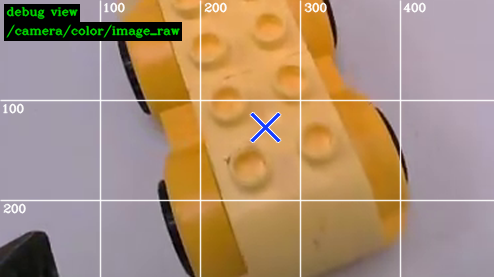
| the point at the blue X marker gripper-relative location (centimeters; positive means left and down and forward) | (1.1, -0.7, 3.3) |
